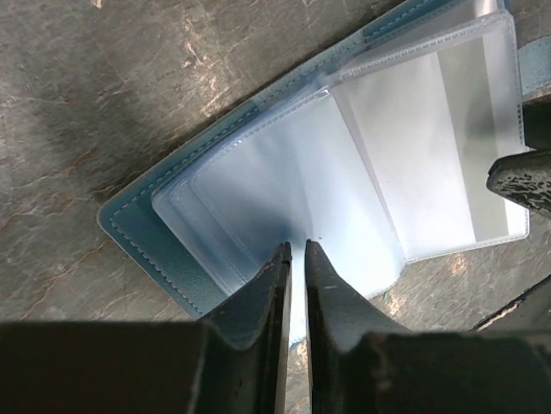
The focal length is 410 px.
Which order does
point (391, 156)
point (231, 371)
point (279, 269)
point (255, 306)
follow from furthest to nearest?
point (391, 156), point (279, 269), point (255, 306), point (231, 371)

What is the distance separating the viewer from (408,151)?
13.6 cm

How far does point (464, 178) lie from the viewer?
14.1cm

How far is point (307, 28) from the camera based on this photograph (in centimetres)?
12.9

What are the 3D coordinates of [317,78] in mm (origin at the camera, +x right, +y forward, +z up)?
(14, 130, 41)

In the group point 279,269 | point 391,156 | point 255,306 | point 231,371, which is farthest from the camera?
point 391,156

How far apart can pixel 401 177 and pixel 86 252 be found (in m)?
0.106

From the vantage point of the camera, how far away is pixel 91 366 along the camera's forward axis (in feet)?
0.111

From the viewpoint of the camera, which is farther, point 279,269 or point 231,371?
point 279,269

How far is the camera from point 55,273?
127mm

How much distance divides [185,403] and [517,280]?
0.268 m

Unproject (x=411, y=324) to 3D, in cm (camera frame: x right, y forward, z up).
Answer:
(7.3, 21.7, -6.3)

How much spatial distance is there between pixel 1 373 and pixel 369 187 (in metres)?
0.125

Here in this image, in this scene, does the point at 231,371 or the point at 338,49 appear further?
the point at 338,49

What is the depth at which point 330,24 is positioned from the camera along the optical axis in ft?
0.431

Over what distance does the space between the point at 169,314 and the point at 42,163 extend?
67mm

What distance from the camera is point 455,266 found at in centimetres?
21.3

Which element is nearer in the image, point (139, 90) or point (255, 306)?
point (255, 306)

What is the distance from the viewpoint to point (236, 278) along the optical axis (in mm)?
142

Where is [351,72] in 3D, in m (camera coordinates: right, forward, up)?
(0.023, 0.121, 0.040)

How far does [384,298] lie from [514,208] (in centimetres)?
7.6

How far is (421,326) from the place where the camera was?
222mm

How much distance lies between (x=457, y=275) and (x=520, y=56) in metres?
0.114
